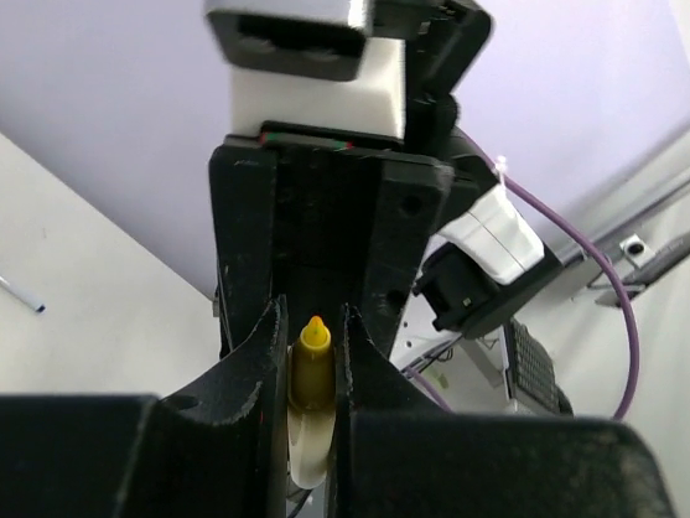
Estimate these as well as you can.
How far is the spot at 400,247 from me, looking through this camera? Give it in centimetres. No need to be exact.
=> Approx. 16 cm.
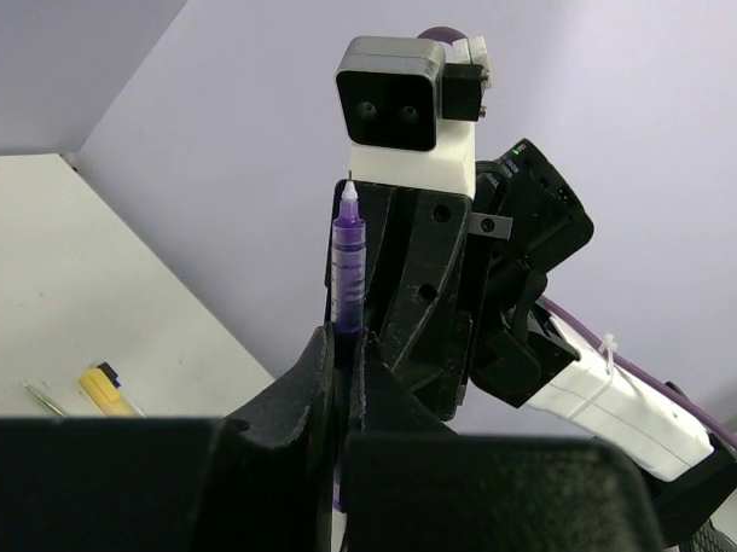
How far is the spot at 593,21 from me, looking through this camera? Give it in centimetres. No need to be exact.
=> Approx. 60 cm.
